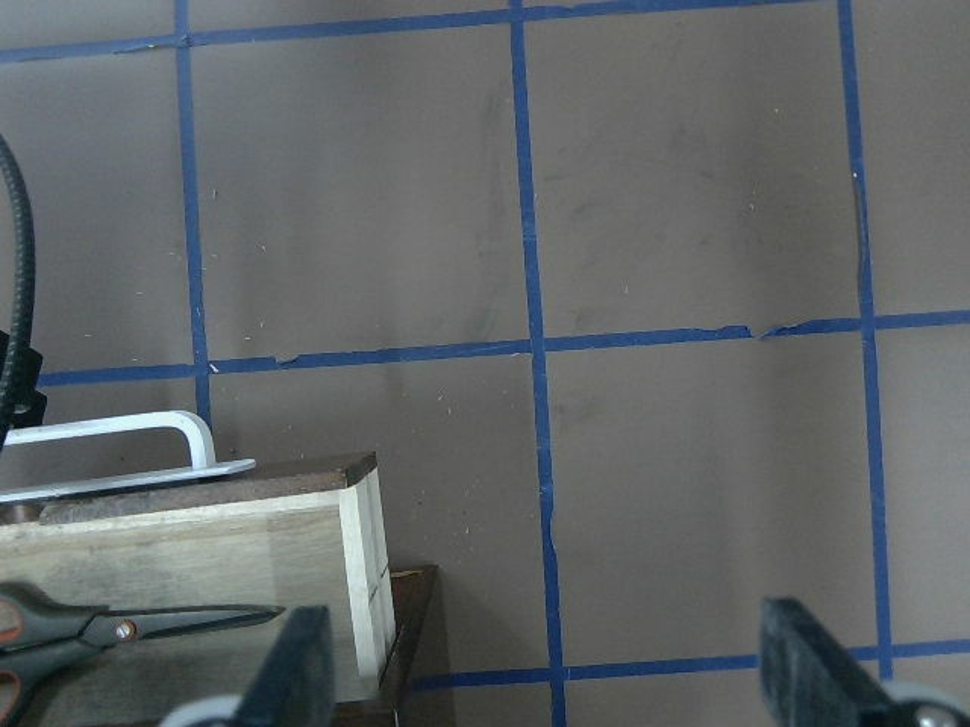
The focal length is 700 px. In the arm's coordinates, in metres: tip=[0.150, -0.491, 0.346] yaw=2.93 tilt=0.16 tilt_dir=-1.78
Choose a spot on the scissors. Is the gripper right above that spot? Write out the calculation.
Scissors: at (46, 635)
Going straight down, the gripper lands at: (511, 473)
Gap right in the picture ≈ -0.217 m
Gap up in the picture ≈ -0.053 m
Picture right, in the arm's axes = (cos(yaw), sin(yaw)) = (cos(2.93), sin(2.93)) = (-0.978, 0.210)
Picture up, in the arm's axes = (-sin(yaw), cos(yaw)) = (-0.210, -0.978)
Move = gap right · picture right + gap up · picture up = -0.217 · (-0.978, 0.210) + (-0.053) · (-0.210, -0.978) = (0.223, 0.006) m
Target = tip + move = (0.150, -0.491) + (0.223, 0.006) = (0.373, -0.485) m
Length of the move = √(0.223² + 0.006²) = 0.223 m
Lined up (within 0.02 m)? 0.223 ≥ 0.02, so no
